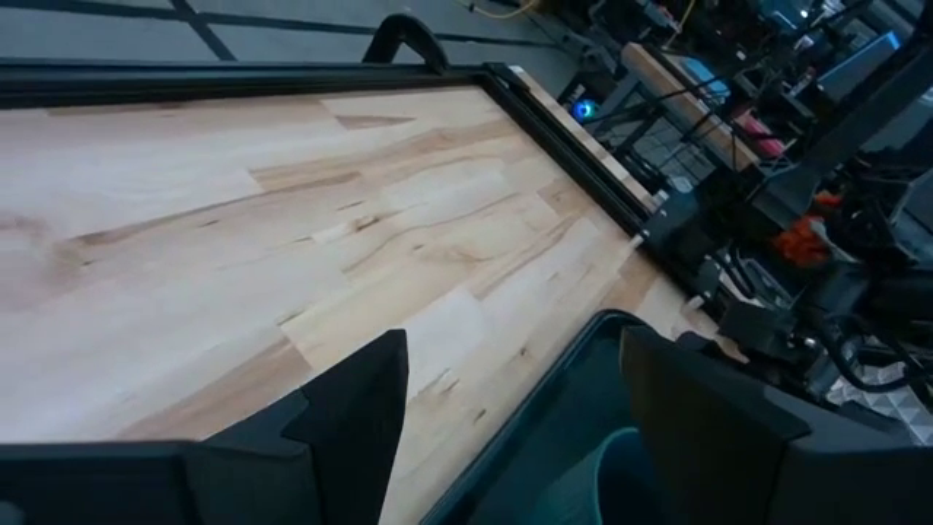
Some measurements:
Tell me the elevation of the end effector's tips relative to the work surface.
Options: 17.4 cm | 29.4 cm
17.4 cm
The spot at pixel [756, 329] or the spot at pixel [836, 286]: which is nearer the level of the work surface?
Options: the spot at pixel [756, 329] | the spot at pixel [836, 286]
the spot at pixel [756, 329]
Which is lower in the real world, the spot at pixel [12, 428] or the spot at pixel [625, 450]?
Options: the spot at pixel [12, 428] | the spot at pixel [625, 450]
the spot at pixel [12, 428]
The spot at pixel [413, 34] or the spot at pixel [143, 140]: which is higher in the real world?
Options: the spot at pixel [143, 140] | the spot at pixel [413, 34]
the spot at pixel [413, 34]
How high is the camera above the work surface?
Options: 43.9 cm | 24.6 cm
24.6 cm
